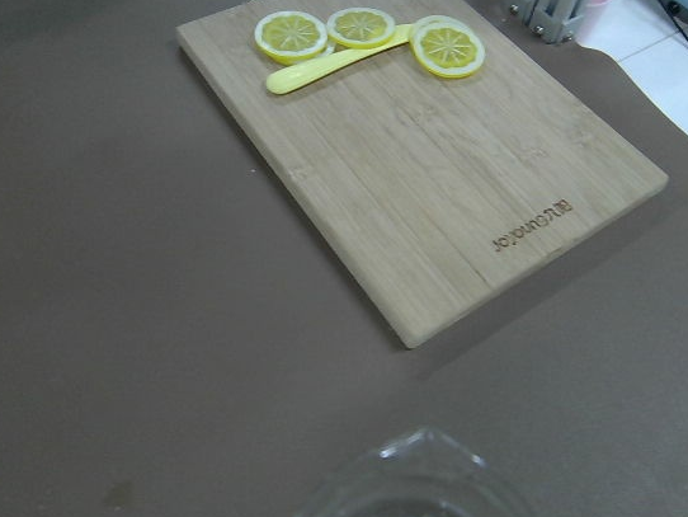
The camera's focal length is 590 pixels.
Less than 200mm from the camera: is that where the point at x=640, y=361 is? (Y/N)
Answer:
N
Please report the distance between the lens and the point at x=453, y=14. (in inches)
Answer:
Looks like 20.2in.
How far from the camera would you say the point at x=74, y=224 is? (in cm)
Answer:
Its depth is about 40.0cm.
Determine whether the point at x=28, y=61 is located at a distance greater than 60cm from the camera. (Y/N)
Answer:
N
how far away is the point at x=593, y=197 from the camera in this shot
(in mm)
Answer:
I'd estimate 414mm.
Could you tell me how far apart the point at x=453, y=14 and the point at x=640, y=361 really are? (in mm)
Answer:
About 326mm, straight-line.
